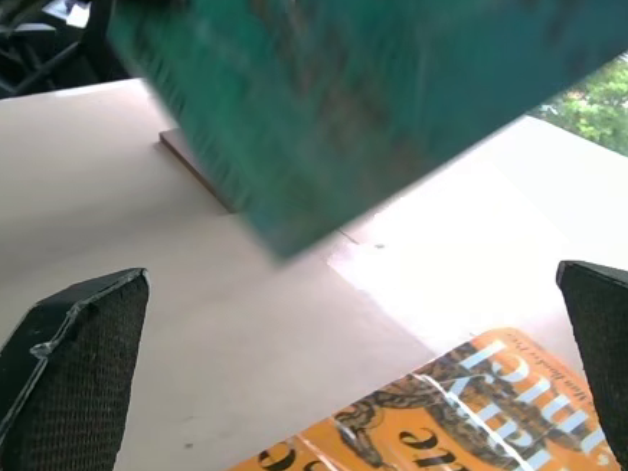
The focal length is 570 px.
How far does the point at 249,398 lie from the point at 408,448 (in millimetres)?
82

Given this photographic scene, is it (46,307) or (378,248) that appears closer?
(46,307)

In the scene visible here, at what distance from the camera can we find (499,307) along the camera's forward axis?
0.391 metres

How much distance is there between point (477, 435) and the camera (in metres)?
0.283

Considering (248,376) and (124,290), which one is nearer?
(124,290)

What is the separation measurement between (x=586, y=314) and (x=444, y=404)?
22.0 centimetres

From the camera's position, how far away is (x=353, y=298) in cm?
38.2

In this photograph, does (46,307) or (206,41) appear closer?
(46,307)

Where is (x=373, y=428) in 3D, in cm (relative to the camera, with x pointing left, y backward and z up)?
(-2.9, -28.1, -9.4)

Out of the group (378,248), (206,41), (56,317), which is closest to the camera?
(56,317)

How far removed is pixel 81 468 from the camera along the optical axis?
0.071m

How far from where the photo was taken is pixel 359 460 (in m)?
0.264

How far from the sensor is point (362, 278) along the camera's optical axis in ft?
1.330

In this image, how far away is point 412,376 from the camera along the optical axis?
0.316 m

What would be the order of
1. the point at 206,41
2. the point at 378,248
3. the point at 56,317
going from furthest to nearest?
the point at 378,248 > the point at 206,41 > the point at 56,317

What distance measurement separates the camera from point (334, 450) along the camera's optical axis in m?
0.268

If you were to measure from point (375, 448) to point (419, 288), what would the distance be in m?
0.154

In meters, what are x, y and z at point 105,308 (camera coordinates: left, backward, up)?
(0.031, -0.084, -0.011)

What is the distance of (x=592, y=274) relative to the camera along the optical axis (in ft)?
0.305

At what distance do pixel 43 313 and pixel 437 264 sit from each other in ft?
1.250

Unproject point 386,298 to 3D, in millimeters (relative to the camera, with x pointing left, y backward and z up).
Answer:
(-49, -388, -43)

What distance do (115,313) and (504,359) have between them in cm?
29.1
